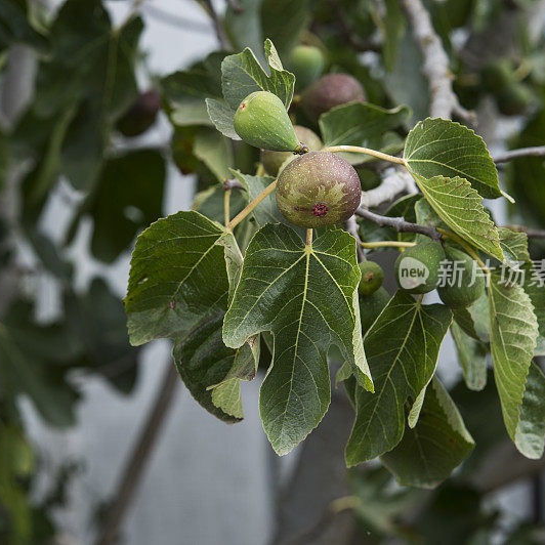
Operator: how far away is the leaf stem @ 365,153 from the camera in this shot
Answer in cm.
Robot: 57.7 cm.
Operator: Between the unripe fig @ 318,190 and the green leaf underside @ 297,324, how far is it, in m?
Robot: 0.080 m.
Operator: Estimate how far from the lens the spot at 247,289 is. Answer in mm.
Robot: 563 mm.
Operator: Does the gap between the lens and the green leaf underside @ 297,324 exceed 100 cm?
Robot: No.
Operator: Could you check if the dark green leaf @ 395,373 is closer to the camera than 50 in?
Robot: Yes.
